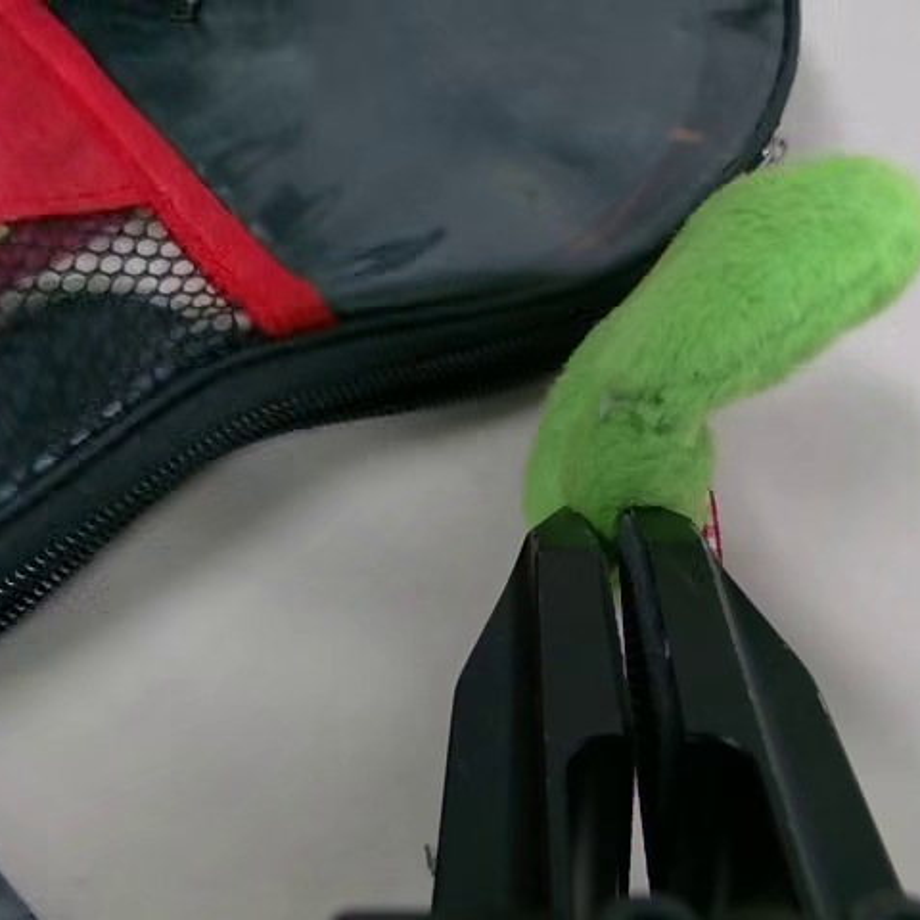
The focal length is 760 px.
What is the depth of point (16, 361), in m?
0.127
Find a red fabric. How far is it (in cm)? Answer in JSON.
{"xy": [37, 133], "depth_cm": 14.1}
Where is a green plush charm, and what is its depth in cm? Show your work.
Location: (796, 253)
Opposite edges: (574, 507), (877, 161)
Span in pixels = √((877 - 574)² + (507 - 161)²) = 460 px
Physical span ≈ 5.7 cm
Depth = focal length × physical span / span in pixels = 760 × 5.7 / 460 = 9.4 cm
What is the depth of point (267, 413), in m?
0.137
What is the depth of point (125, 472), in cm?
12.8
